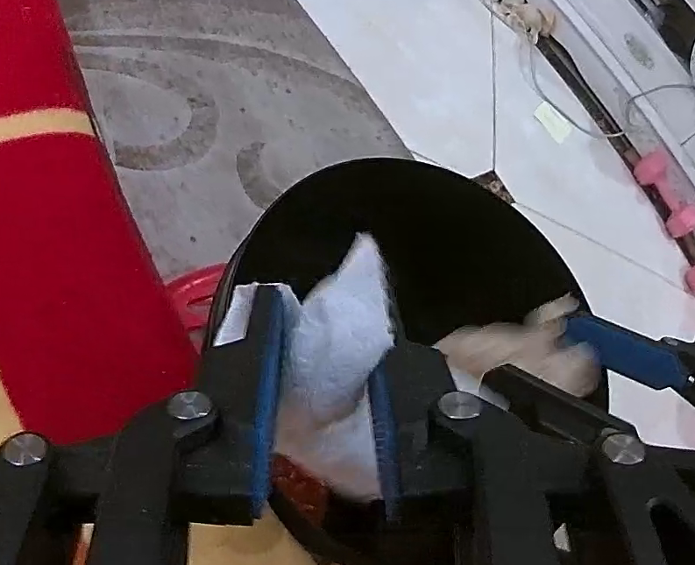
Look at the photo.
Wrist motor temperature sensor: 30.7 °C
Prompt: How far away does the point at (3, 113) sit from the point where this was shot? A rough figure will do.
Response: 7 inches

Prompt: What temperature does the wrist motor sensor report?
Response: The wrist motor sensor reports 30.7 °C.

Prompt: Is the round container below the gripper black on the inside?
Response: Yes, the inside of the round container is black.

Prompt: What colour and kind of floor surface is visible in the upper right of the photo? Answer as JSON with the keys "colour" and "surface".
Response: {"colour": "white", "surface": "tile"}

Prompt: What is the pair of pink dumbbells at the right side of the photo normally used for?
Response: Dumbbells are normally used for exercise and strength training.

